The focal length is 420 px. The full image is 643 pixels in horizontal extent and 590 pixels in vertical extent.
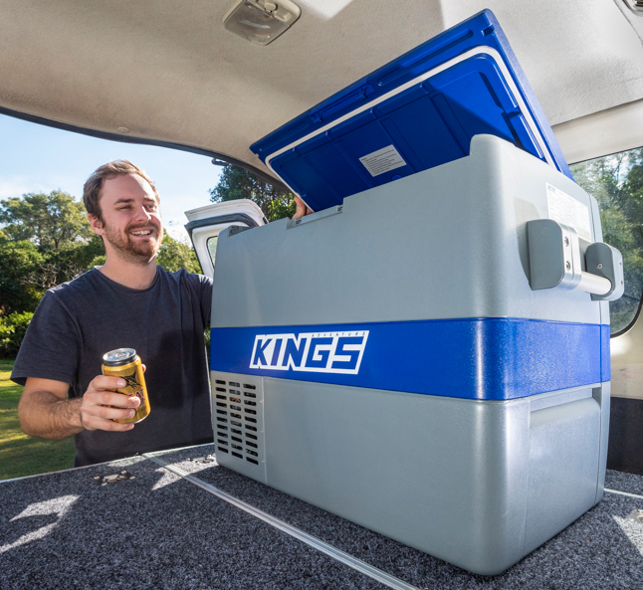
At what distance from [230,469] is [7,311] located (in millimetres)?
19756

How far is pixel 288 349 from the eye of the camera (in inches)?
33.2

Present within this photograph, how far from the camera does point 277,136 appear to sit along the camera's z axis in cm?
87

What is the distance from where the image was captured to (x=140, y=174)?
2.07 m

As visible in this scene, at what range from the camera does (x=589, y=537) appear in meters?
0.71

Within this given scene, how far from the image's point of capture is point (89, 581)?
601 millimetres

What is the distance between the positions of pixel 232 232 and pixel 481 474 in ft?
2.62

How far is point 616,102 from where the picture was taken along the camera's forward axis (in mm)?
1669

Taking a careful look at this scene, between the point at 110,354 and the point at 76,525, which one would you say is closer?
the point at 76,525

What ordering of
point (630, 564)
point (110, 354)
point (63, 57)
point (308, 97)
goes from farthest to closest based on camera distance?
point (308, 97), point (63, 57), point (110, 354), point (630, 564)

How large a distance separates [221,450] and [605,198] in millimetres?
2155

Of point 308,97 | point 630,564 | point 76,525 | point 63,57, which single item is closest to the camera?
point 630,564

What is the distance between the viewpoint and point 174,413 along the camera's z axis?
76.0 inches

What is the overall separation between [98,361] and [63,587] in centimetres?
139

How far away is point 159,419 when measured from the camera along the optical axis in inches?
74.5

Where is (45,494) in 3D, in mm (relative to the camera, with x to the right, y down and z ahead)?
(-623, 451, 942)

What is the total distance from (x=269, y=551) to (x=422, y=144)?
75 cm

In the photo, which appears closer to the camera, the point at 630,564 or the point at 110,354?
the point at 630,564

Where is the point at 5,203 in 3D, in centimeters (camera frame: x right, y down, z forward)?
(-1835, -532, 2425)

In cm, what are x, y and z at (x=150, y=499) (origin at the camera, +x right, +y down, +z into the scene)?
(-36, 44, 89)

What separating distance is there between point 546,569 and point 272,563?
1.34 ft

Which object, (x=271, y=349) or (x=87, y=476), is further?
(x=87, y=476)

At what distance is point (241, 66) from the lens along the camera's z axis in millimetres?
1576
